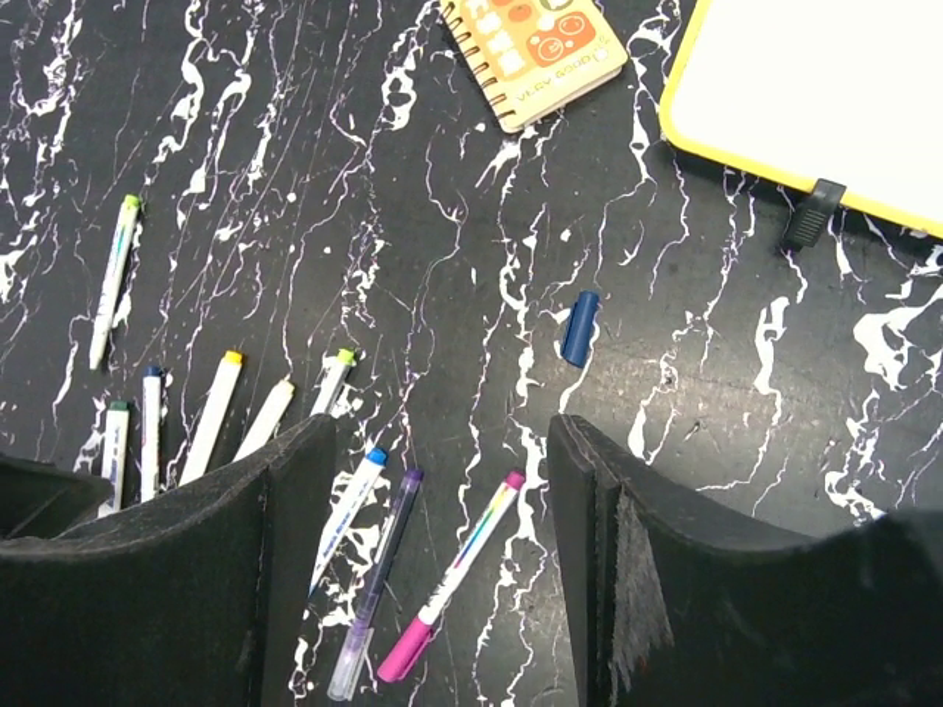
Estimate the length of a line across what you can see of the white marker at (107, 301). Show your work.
True size ≈ 12.8 cm
Edges: (91, 369), (132, 197)
Size in the image = √((132 − 91)² + (369 − 197)²) = 177 px
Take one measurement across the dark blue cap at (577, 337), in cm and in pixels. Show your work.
True size ≈ 4.2 cm
Edges: (572, 364), (586, 290)
Size in the image = √((586 − 572)² + (364 − 290)²) = 75 px
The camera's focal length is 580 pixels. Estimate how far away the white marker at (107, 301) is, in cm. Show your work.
Depth = focal length × true size / size in the image = 580 × 12.8 / 177 = 41.9 cm
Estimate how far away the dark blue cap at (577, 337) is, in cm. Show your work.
Depth = focal length × true size / size in the image = 580 × 4.2 / 75 = 32.5 cm
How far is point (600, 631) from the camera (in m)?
0.097
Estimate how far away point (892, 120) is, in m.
0.255
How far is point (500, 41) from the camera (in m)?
0.351
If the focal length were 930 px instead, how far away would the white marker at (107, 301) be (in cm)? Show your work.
Depth = focal length × true size / size in the image = 930 × 12.8 / 177 = 67.3 cm
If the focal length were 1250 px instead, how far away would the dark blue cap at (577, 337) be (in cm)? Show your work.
Depth = focal length × true size / size in the image = 1250 × 4.2 / 75 = 70.0 cm
